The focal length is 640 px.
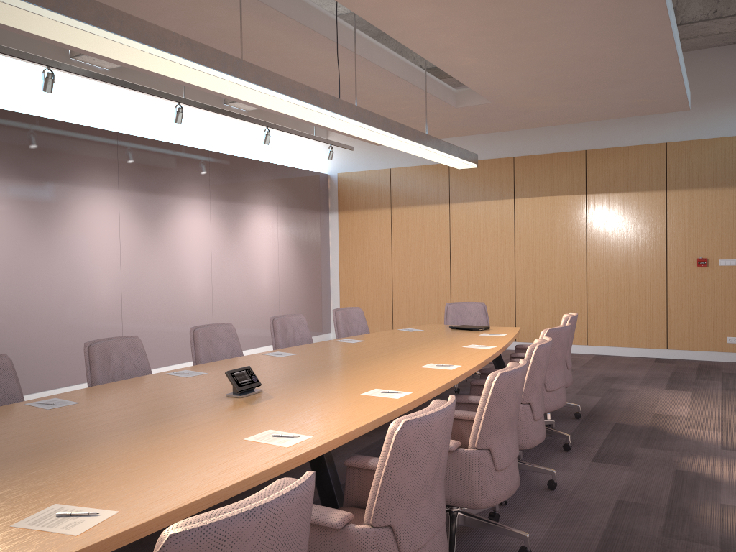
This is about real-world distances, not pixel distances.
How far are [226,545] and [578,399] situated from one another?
580cm

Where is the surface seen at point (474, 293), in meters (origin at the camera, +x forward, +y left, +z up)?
(10.37, -1.74, -0.29)

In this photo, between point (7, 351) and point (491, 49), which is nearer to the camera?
point (491, 49)

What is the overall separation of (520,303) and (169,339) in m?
5.28

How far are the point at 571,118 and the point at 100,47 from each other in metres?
6.02

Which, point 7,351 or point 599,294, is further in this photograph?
point 599,294

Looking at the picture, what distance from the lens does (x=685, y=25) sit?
636 cm

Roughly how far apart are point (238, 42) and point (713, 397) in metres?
5.70

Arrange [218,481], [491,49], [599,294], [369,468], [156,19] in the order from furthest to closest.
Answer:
[599,294]
[491,49]
[156,19]
[369,468]
[218,481]

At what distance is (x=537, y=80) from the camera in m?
5.88

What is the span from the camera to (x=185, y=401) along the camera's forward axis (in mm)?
3325

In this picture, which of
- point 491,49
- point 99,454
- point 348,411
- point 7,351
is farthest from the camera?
point 7,351

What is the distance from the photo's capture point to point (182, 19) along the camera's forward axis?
4.26m

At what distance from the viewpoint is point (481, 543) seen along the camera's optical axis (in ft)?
10.8

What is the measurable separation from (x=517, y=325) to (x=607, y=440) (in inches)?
197

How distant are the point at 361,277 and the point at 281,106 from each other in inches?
302

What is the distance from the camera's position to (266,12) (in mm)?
4157

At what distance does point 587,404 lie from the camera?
6.32 m

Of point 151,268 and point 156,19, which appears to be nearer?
point 156,19

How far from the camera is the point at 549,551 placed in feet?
10.5

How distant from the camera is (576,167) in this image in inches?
375

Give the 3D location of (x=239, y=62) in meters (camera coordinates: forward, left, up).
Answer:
(3.33, 0.67, 1.12)

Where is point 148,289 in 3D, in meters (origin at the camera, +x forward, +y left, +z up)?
(8.01, 2.76, -0.17)
